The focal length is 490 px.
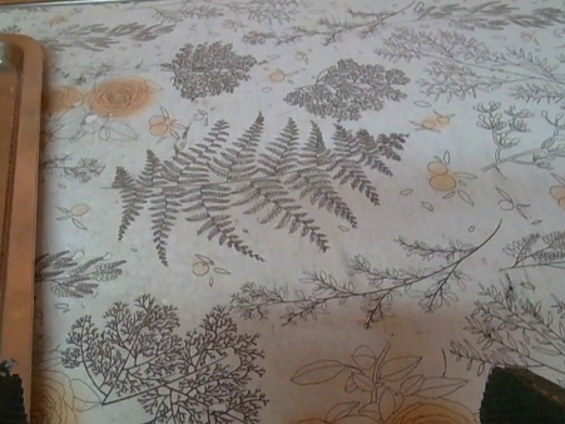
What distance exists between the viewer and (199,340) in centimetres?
19.0

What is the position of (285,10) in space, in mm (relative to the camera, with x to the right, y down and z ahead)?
(1, -144, 357)

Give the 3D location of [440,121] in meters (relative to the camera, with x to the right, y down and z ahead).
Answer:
(0.086, -0.049, 0.275)

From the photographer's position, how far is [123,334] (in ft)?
0.627

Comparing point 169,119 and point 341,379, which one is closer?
point 341,379

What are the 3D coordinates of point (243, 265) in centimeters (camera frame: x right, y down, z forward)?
(-1.7, 2.3, 21.3)

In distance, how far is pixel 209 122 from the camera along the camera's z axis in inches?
10.88

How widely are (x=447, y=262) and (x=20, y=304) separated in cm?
18.0

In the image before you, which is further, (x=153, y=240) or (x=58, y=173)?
(x=58, y=173)

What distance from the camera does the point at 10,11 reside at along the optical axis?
36.6 cm

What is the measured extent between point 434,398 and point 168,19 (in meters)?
0.304

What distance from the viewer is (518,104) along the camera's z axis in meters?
0.283

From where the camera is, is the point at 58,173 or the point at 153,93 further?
the point at 153,93

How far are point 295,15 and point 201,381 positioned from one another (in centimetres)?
26.8

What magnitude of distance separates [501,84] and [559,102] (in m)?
0.032

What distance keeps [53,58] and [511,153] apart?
289 millimetres

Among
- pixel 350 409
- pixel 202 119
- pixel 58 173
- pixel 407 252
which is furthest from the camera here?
pixel 202 119

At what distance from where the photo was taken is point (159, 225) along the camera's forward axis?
0.228 m

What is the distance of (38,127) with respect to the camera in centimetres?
26.0

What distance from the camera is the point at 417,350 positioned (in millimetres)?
188

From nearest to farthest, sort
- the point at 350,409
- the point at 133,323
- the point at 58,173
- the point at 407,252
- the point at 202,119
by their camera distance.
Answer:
the point at 350,409 < the point at 133,323 < the point at 407,252 < the point at 58,173 < the point at 202,119

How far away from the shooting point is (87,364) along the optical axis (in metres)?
0.183

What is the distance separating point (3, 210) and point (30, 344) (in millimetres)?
85
